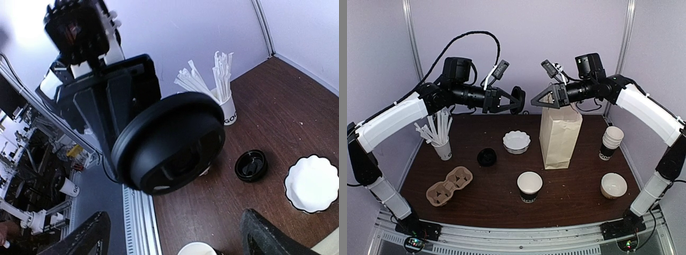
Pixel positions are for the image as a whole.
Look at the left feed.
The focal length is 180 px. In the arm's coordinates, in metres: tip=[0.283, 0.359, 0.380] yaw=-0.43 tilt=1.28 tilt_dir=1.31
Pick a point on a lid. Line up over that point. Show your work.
Lid: pixel (169, 143)
Spot straight below the gripper: (253, 253)
Offset right in the image ≈ 0.014 m (measured in the arm's xy plane; from this camera angle, the point appears left of the landing spot)
Offset up in the image ≈ 0.032 m
Image right, in the arm's axes = (cos(yaw), sin(yaw)) = (cos(-0.43), sin(-0.43)) = (0.909, -0.417)
Image up, in the arm's axes = (-sin(yaw), cos(yaw)) = (0.417, 0.909)
Move = offset right * image right + offset up * image up = 0.014 * (0.909, -0.417) + 0.032 * (0.417, 0.909) = (0.026, 0.023) m
Goal = tip + move = (0.283, 0.359) + (0.026, 0.023) = (0.309, 0.382) m
Distance to move = sqrt(0.026^2 + 0.023^2) = 0.035 m
Lined up before moving (within 0.02 m)? 0.035 >= 0.02, so no
